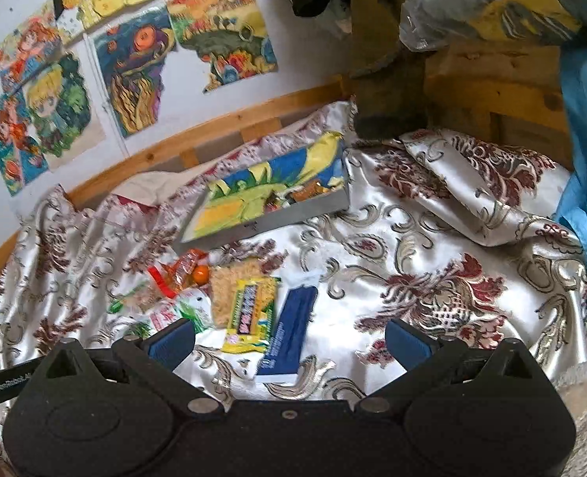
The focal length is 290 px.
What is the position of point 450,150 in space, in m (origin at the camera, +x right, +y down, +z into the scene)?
(0.217, -0.124, 0.354)

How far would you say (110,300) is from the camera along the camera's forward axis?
19.15 inches

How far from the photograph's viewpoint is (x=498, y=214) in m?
0.238

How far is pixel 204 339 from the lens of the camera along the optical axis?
341 mm

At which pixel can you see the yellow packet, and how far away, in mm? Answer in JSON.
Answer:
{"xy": [252, 313], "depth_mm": 333}

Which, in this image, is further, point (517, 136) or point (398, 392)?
point (517, 136)

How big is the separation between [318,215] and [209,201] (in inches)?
13.75

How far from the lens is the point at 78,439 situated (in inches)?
1.34

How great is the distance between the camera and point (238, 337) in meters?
0.312

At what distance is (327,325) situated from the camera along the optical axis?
0.984 ft

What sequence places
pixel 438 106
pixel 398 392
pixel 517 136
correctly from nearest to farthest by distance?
pixel 398 392 → pixel 517 136 → pixel 438 106

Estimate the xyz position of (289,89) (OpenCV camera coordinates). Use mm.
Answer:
(-12, -463, 829)

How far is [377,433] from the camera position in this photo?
4.6 cm

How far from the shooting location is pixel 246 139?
814 mm

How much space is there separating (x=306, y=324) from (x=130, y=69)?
2.901ft

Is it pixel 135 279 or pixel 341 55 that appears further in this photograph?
pixel 341 55

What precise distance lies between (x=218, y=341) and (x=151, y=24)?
903 millimetres

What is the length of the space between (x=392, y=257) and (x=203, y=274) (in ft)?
0.940
